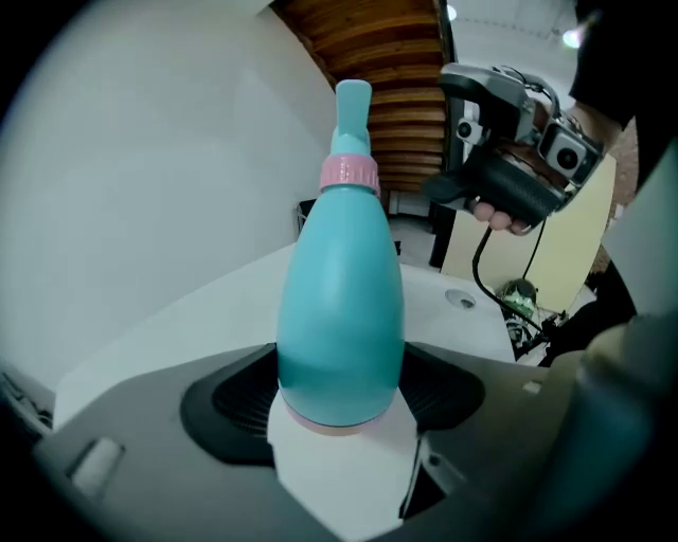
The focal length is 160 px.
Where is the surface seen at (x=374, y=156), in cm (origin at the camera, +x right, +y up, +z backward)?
(58.9, 186.4, -230.2)

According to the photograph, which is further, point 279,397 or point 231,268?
point 231,268

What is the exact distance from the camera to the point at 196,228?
2.376ft

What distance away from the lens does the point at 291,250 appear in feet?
1.648

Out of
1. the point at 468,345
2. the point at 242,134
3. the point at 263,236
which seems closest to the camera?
the point at 468,345

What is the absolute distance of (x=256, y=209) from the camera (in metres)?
1.041

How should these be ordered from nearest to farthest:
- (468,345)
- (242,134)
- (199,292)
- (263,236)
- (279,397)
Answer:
(279,397)
(468,345)
(199,292)
(242,134)
(263,236)

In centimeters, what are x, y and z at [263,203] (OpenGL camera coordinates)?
(-56.0, 47.9, -107.4)

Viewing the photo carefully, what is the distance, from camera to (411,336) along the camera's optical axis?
0.682ft

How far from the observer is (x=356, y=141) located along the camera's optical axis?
0.061 m

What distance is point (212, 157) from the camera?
26.14 inches

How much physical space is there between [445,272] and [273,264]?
5.627ft

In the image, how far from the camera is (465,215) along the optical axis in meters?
1.202

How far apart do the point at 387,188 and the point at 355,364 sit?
3534mm

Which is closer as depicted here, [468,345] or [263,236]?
[468,345]

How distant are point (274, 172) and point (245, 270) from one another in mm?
1035

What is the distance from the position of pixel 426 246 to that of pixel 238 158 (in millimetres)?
2707

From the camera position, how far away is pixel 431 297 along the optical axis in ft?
0.917

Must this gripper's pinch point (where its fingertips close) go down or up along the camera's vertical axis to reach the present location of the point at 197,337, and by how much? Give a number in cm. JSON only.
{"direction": "down", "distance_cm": 5.6}

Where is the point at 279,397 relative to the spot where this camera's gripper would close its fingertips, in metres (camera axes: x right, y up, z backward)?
(-0.071, -0.084, -0.027)

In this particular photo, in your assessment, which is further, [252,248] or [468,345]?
[252,248]

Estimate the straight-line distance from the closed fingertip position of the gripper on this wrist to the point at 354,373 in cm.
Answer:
5.8

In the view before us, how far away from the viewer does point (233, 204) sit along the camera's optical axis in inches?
34.78

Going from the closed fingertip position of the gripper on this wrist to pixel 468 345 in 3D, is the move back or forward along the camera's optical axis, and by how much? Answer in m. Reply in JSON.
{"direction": "forward", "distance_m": 0.071}

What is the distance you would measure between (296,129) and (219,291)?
1.449 metres

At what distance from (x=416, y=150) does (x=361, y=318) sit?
275.7cm

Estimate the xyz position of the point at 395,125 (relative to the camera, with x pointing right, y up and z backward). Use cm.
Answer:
(74.1, 187.3, -161.1)
